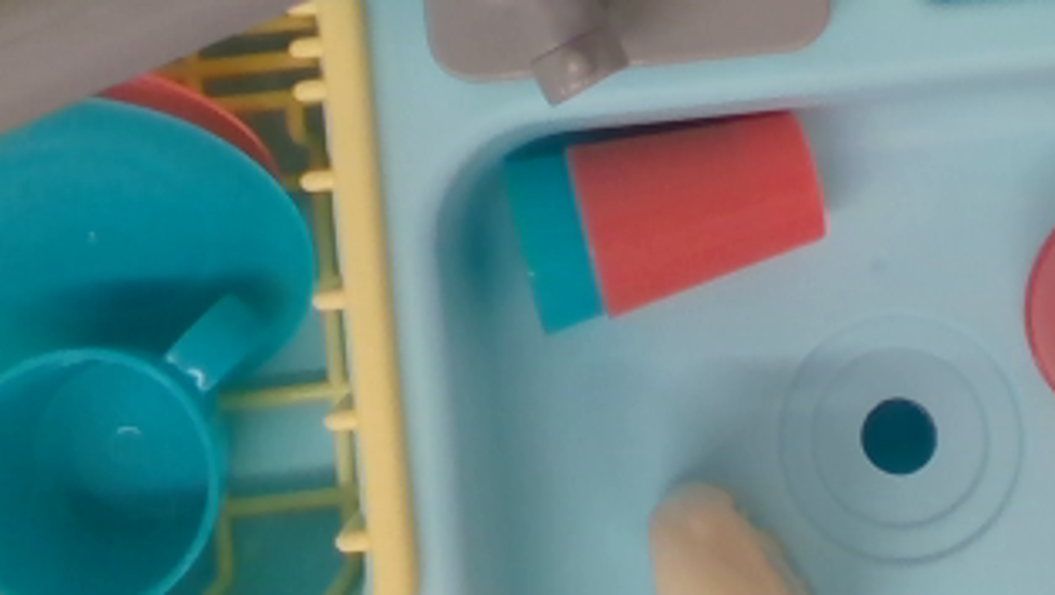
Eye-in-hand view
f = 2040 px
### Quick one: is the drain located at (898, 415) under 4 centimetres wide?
no

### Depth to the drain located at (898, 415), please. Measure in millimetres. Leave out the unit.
494

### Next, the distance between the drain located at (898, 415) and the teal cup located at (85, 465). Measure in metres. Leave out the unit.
0.19

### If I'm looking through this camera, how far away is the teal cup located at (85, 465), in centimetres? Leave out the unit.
48

